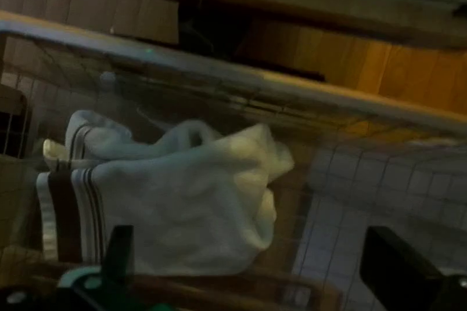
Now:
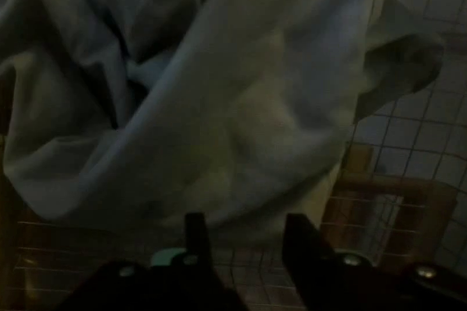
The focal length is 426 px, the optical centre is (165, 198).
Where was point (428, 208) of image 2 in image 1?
out of view
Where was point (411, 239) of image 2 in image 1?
out of view
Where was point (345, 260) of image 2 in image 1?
on the gripper
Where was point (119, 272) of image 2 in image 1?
on the gripper
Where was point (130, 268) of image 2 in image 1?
on the gripper
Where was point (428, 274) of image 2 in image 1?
on the gripper
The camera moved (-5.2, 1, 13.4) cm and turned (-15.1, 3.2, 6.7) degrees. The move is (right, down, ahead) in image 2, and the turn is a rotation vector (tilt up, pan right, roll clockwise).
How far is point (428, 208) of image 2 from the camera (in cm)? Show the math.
Same point in image 1: out of view, so can't triangulate
Depth by eye ≈ 48.3 cm
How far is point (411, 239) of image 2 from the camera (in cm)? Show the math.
Same point in image 1: out of view, so can't triangulate
Depth by eye ≈ 50.3 cm
